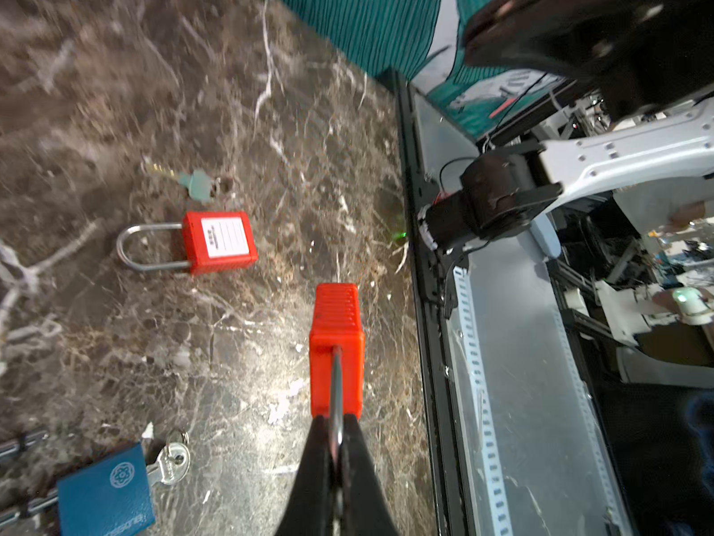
farther one between the point at [507, 226] and the point at [55, 224]:
the point at [507, 226]
farther item, the point at [488, 433] vs the point at [220, 387]:
the point at [488, 433]
measured distance the point at [488, 433] to the point at [256, 208]:
36.7 cm
the point at [627, 181] minus the point at [185, 107] depth:
9.6 cm
distance camera to the point at [256, 208]:
26.1 cm
straight-line distance the point at [55, 224] to the point at [220, 387]:
13.5 cm
Distance (the point at [627, 181], the point at [507, 226]):
13.2 cm
